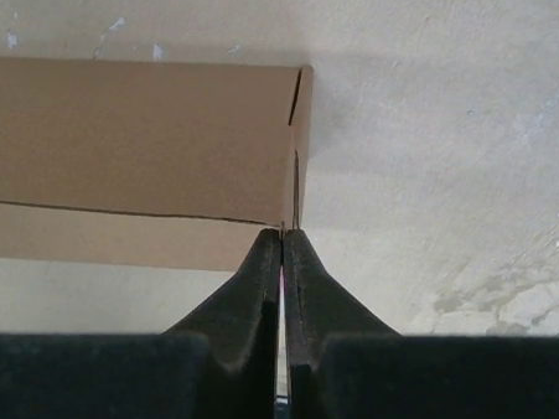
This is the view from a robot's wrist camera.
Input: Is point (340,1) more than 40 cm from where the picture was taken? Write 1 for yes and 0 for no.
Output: 0
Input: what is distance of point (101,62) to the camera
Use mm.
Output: 253 mm
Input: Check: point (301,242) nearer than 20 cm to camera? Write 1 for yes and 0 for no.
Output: 1
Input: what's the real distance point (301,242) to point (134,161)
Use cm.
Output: 5.5 cm
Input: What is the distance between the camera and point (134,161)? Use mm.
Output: 153 mm
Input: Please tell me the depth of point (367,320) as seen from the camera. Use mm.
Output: 85 mm
